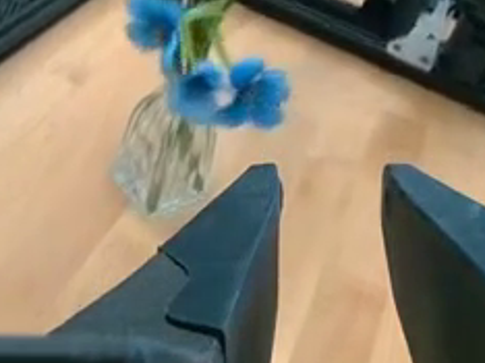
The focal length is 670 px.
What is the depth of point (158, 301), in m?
0.063
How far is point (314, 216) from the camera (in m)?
0.529
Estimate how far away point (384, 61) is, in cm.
73.4
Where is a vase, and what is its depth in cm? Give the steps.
Position in the image: (164, 156)
Edge pixels: (121, 144), (210, 166)
Apparent span = sqrt((210 - 121)^2 + (166 - 144)^2) = 92 px
Real span ≈ 6.6 cm
Depth = focal length * real span / apparent span = 670 * 6.6 / 92 = 48.1 cm
